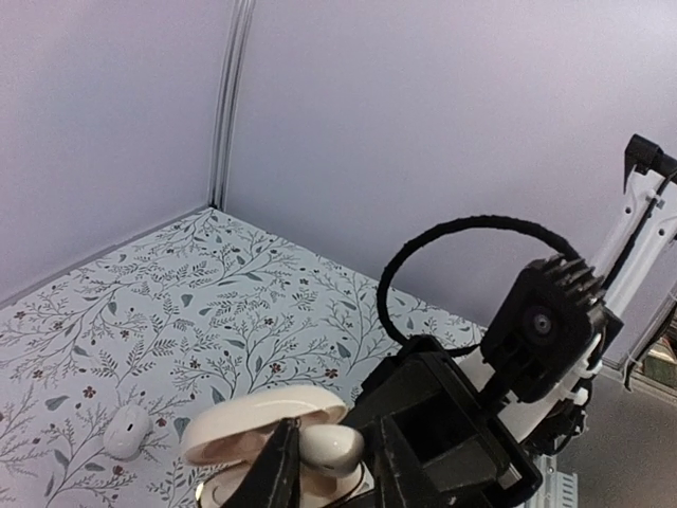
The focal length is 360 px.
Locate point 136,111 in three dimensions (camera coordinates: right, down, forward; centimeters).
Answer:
(-35.2, -24.4, 54.4)

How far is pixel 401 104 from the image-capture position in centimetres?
61.3

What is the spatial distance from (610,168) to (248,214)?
2.545ft

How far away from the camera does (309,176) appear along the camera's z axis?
74.3 centimetres

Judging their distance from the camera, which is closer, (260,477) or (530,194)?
(260,477)

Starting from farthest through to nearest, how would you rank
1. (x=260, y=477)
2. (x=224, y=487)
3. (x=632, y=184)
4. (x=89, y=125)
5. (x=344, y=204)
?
1. (x=344, y=204)
2. (x=89, y=125)
3. (x=632, y=184)
4. (x=224, y=487)
5. (x=260, y=477)

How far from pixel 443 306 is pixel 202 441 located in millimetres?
679

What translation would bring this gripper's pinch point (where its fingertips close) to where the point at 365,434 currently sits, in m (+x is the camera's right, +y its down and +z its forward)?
(0.011, 0.017, 0.029)

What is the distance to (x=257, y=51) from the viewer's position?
2.251 ft

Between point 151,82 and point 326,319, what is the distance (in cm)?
51.9

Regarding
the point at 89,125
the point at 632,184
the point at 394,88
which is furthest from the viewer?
the point at 394,88

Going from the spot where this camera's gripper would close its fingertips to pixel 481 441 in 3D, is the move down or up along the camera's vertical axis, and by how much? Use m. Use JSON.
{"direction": "down", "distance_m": 0.026}

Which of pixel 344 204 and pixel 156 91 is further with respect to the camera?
pixel 344 204

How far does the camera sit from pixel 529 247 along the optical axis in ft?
1.947

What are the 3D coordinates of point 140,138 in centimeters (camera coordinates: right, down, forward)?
(-35.8, -20.4, 57.6)

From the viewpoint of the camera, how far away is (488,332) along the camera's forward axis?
0.130 meters

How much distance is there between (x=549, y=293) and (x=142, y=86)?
26.17 inches

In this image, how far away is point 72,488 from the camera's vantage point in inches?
9.26

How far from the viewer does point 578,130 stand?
0.495 m

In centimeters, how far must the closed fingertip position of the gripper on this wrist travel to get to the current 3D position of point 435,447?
7.4

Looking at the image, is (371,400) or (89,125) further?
(89,125)

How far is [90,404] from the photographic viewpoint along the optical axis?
1.064 ft

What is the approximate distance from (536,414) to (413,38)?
0.617 meters

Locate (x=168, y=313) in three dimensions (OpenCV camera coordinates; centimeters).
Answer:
(-24.5, 9.5, 48.8)

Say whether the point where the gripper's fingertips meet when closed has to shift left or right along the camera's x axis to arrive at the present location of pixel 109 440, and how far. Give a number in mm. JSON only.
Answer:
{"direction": "left", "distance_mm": 229}

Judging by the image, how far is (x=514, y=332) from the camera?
0.118m
